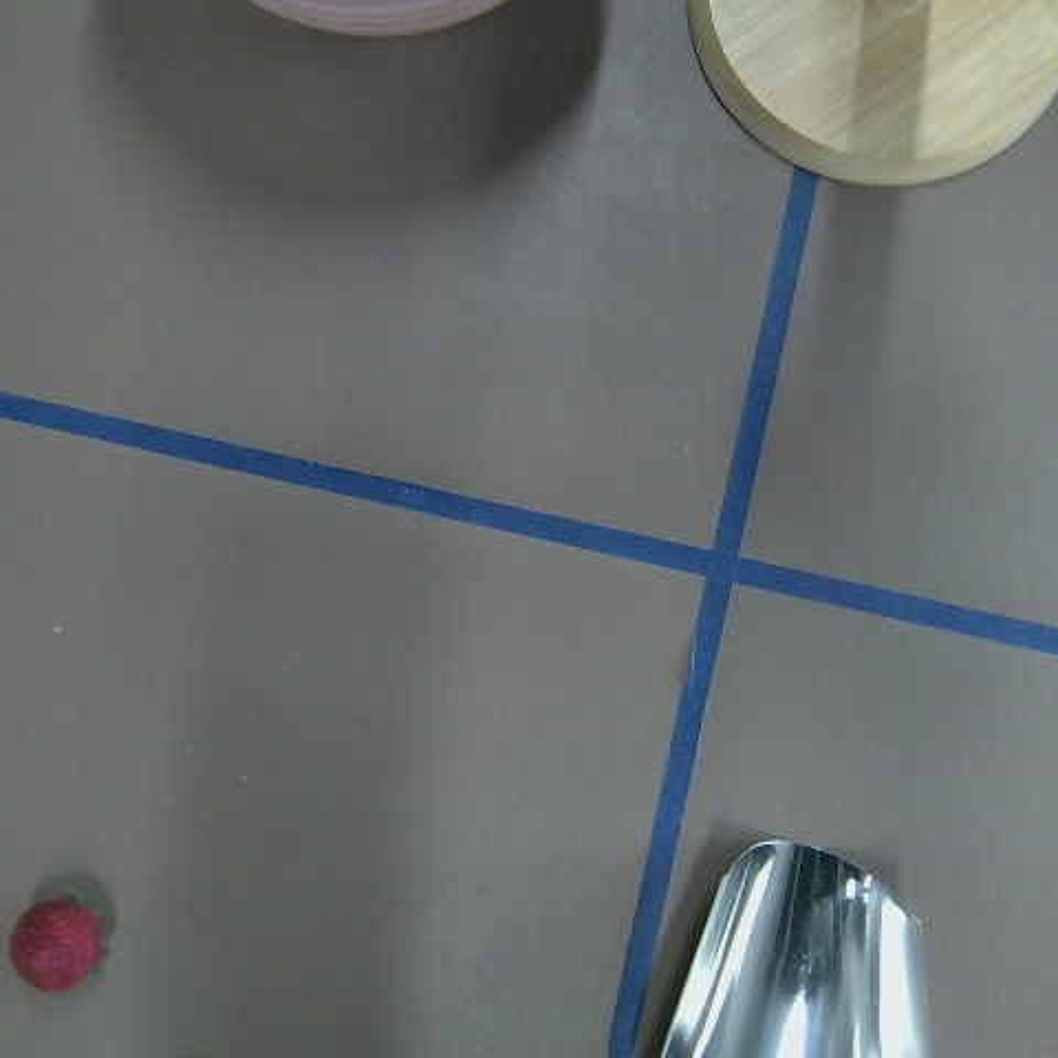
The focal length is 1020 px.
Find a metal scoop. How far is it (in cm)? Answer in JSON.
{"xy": [805, 970], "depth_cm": 36.0}
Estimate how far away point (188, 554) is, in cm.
39.0
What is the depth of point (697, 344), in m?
0.392
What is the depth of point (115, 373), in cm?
39.7
